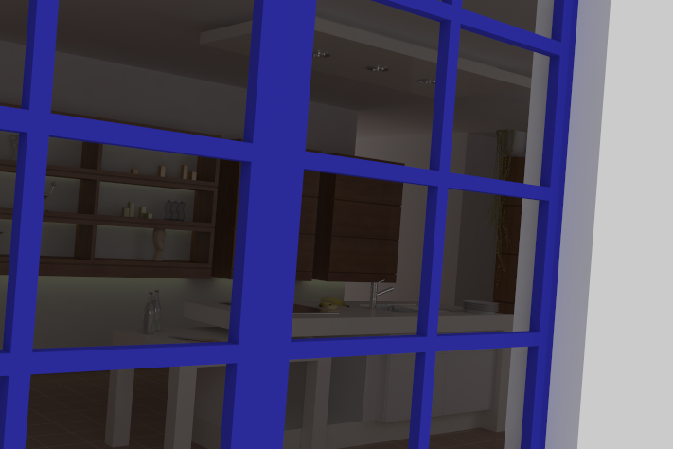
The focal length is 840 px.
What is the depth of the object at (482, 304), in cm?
580.6
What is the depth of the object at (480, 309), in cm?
580.6
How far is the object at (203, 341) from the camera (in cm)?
447.5
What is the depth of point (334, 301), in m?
5.257
